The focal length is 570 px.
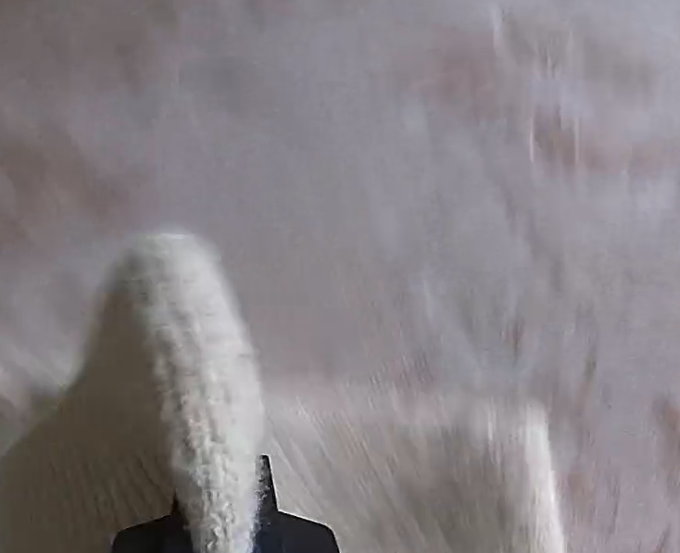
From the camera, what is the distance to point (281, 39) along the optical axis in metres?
0.31

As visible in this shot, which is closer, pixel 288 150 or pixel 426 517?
pixel 426 517

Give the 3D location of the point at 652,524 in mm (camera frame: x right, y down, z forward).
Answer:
(93, 66, 135)

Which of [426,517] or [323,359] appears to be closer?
[426,517]

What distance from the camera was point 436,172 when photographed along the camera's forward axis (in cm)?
22.6

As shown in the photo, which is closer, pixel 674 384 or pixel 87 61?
pixel 674 384

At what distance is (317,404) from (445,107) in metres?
0.15

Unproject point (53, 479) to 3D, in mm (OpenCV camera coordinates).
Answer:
(-88, 63, 156)

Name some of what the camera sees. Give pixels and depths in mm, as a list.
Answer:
- sweater (210, 383): 112 mm

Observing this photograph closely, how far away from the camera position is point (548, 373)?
6.64 inches

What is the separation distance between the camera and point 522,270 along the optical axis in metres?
0.19

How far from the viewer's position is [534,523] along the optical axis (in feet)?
0.45

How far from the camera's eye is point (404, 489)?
0.495 feet

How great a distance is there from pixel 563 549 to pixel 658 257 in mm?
109

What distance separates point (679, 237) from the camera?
0.626 ft

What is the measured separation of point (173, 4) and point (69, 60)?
85 mm

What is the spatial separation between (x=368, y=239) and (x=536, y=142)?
0.09 m

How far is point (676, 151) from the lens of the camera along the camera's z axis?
21.7cm
